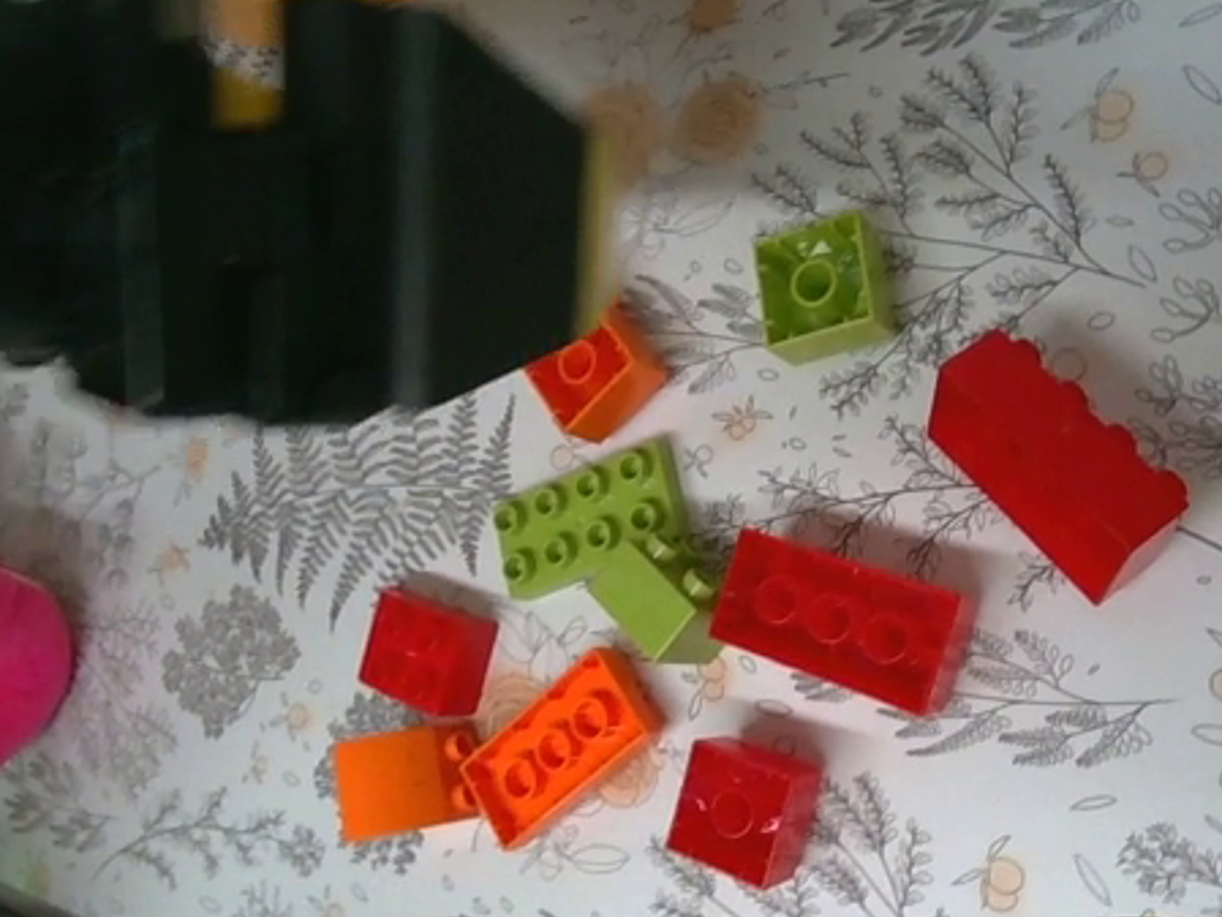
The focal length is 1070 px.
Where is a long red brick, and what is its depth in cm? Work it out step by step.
Pixel: (1057, 461)
Opposite edges: (952, 356), (1150, 554)
Size in the image = √((1150 - 952)² + (554 - 356)²) = 280 px
Real size ≈ 6.6 cm
Distance = focal length × real size / size in the image = 1070 × 6.6 / 280 = 25.2 cm
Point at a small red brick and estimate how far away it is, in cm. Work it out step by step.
Pixel: (747, 809)
Opposite edges: (681, 794), (810, 830)
Size in the image = √((810 - 681)² + (830 - 794)²) = 134 px
Real size ≈ 3.6 cm
Distance = focal length × real size / size in the image = 1070 × 3.6 / 134 = 28.7 cm
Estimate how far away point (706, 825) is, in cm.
28.4
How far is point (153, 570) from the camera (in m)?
0.428
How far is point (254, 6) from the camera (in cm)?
38.2
